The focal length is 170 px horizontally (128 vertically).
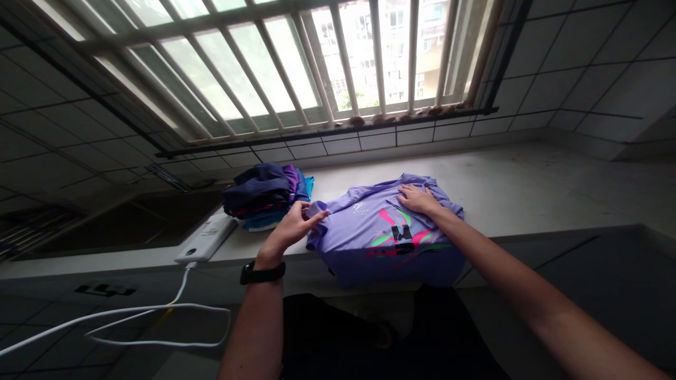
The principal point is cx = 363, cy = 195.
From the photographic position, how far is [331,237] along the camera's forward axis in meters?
0.388

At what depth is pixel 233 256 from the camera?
1.242 feet

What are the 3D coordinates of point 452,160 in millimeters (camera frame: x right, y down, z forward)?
(339, -175, 631)

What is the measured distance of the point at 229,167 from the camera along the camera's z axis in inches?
29.64

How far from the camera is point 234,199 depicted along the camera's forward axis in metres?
0.403

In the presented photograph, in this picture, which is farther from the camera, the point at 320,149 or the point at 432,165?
the point at 320,149

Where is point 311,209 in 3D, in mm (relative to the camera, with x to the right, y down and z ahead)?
(-105, 39, 342)

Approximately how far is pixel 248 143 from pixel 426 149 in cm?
74.1

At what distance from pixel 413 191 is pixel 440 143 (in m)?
0.413

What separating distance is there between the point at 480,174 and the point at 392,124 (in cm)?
38.8

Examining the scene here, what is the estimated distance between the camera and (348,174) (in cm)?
68.7

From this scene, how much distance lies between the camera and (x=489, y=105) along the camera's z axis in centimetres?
58.3

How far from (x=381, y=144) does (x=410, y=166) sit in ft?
0.576

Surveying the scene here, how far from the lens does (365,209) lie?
0.461 m

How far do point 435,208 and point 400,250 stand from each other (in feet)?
0.482

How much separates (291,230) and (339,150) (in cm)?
53.8

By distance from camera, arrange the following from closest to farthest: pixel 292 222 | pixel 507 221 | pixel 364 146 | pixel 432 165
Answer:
pixel 292 222
pixel 507 221
pixel 432 165
pixel 364 146

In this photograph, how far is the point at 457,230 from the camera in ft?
1.017

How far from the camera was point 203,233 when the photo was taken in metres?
0.437

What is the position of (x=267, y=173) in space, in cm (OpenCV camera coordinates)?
(-26.6, -8.1, 46.0)

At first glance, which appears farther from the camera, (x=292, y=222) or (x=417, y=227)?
(x=417, y=227)

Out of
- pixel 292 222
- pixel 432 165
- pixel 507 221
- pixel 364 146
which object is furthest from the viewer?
pixel 364 146
